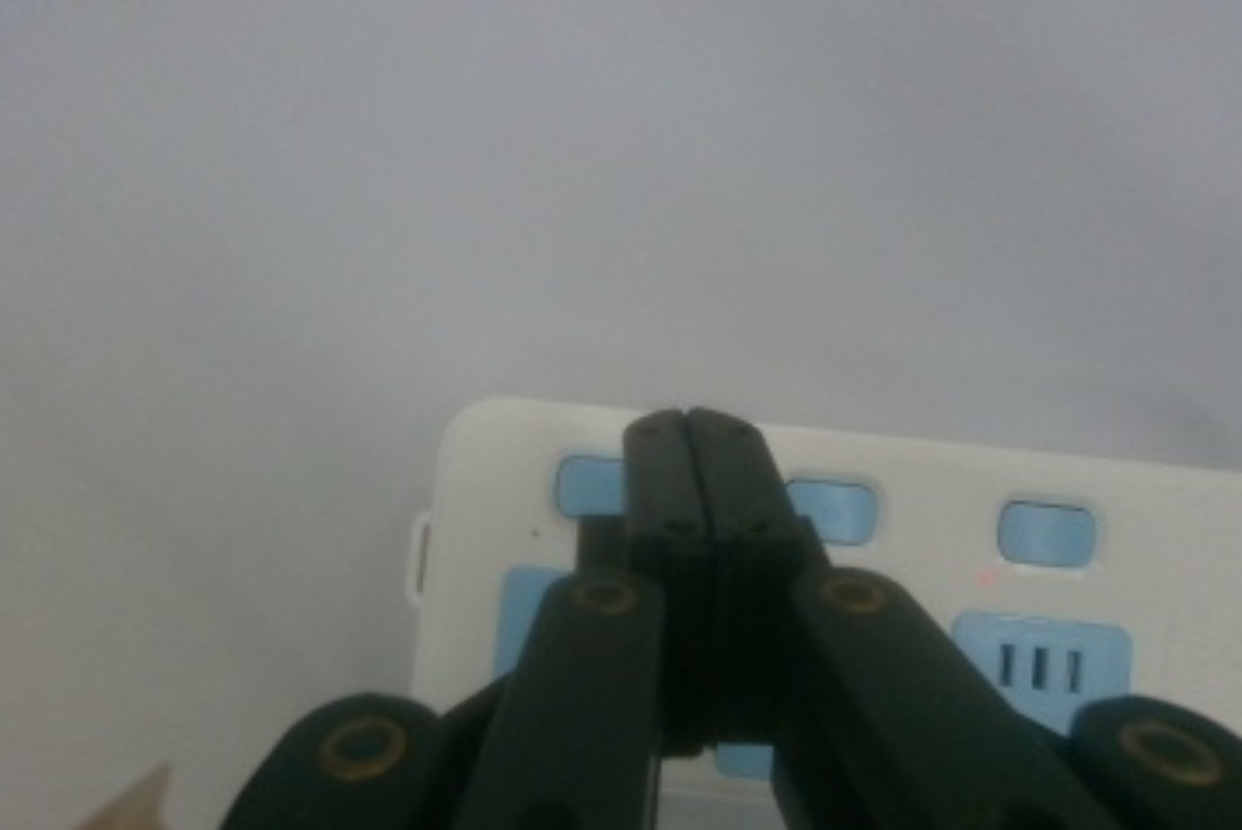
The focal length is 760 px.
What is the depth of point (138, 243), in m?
0.176
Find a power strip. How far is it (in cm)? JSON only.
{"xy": [1107, 572], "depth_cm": 14.3}
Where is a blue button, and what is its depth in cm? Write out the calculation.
Location: (837, 502)
Edge pixels: (832, 485), (832, 541)
Span in pixels = 541 - 485 = 56 px
Actual span ≈ 1.0 cm
Depth = focal length * actual span / span in pixels = 760 * 1.0 / 56 = 13.6 cm
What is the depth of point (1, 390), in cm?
17.4
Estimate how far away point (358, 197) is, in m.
0.177
